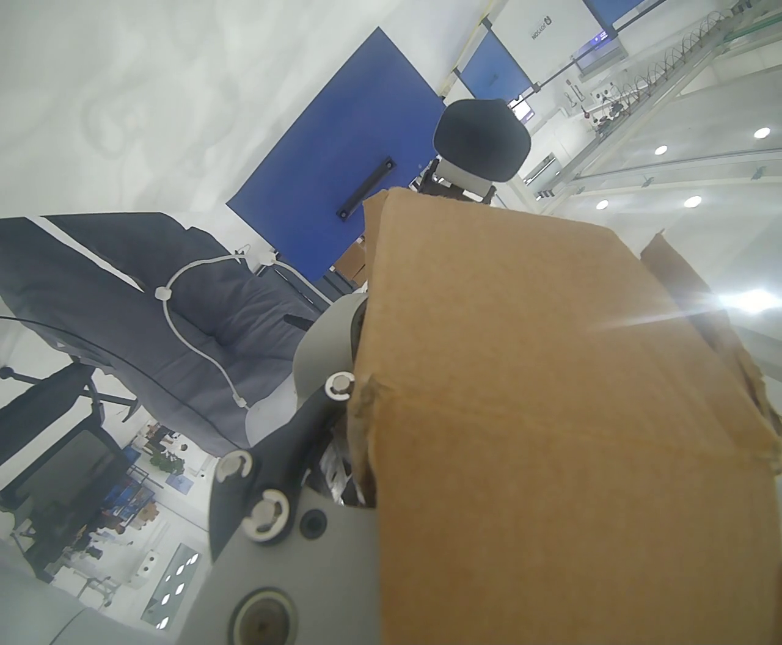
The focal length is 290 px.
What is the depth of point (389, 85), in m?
0.457
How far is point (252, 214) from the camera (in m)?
0.502
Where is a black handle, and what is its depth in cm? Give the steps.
Location: (389, 164)
Opposite edges: (339, 217), (392, 159)
Apparent size = sqrt((392 - 339)^2 + (217 - 159)^2) = 79 px
Actual size: about 13.8 cm
Distance from the camera = focal length * actual size / apparent size = 290 * 13.8 / 79 = 50.7 cm
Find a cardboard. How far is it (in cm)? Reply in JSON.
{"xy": [514, 476], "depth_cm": 5.9}
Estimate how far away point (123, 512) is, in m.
4.160
